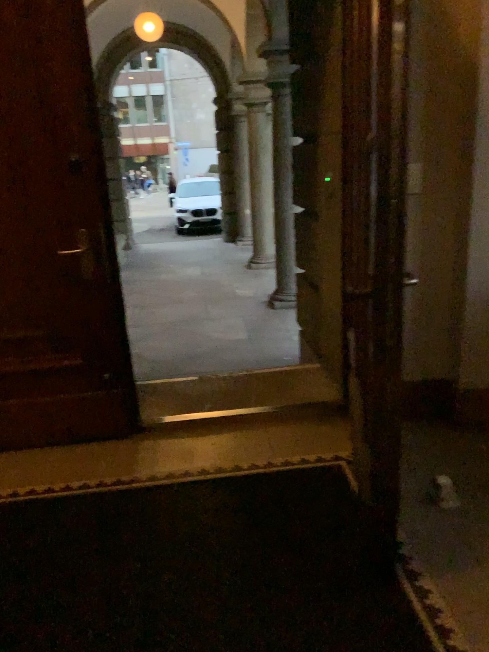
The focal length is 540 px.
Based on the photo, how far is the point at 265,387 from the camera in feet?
11.0

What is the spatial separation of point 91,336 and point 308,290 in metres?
1.75

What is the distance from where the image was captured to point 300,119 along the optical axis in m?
3.74

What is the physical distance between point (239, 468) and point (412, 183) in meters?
1.62

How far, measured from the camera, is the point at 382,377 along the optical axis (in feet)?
5.43

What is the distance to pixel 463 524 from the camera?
6.83 feet

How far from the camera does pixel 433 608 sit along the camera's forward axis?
1709mm

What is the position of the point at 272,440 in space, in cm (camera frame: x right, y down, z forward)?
(15, 63, 278)

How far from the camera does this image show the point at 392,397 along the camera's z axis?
1.67 metres

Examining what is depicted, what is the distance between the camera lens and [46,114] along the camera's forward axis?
7.95 ft

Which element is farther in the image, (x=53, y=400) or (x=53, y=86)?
(x=53, y=400)

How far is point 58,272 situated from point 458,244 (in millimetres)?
1985

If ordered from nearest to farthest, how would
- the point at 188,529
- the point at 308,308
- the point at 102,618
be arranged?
the point at 102,618
the point at 188,529
the point at 308,308

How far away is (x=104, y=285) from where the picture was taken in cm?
270

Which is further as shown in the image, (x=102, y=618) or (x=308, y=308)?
(x=308, y=308)

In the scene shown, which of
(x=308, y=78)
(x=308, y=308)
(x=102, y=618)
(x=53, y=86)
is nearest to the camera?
(x=102, y=618)

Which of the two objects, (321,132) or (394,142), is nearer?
(394,142)

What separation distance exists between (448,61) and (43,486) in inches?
106

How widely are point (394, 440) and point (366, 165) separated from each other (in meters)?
0.87

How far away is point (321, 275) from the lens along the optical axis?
3.29 m

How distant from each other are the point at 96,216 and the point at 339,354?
151 centimetres

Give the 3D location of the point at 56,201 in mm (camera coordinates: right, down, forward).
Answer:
(-884, -555, 2539)

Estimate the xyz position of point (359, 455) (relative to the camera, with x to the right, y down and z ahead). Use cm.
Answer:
(42, 49, 194)
